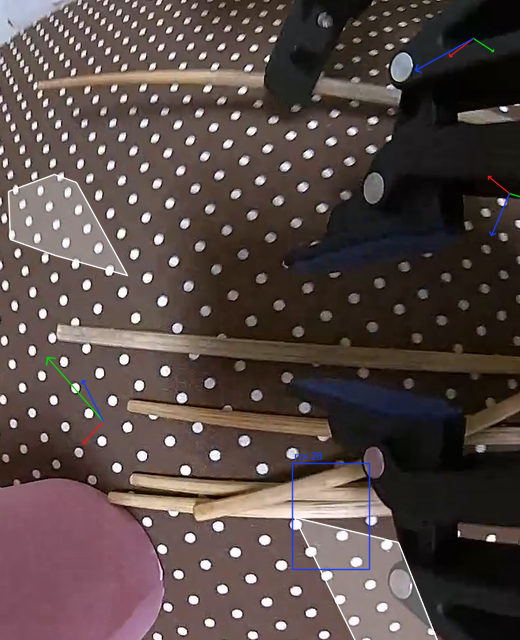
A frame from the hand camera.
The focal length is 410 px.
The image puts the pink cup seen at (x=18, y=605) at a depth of 2.4 inches.
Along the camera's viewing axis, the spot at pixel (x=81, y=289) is 5.9 inches out.
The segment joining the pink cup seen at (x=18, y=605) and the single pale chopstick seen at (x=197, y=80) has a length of 7.6 inches.
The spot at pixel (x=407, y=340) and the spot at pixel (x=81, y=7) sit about 11.1 inches from each other.
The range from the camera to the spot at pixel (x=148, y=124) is 6.5 inches.
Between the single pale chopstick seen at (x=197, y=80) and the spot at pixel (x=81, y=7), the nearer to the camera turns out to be the single pale chopstick seen at (x=197, y=80).
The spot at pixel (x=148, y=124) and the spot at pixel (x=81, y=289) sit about 3.2 inches from each other.
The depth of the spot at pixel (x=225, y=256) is 5.8 inches.
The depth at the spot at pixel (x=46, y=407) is 5.5 inches.
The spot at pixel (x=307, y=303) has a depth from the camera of 5.5 inches.
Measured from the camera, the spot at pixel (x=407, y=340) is 5.3 inches away.
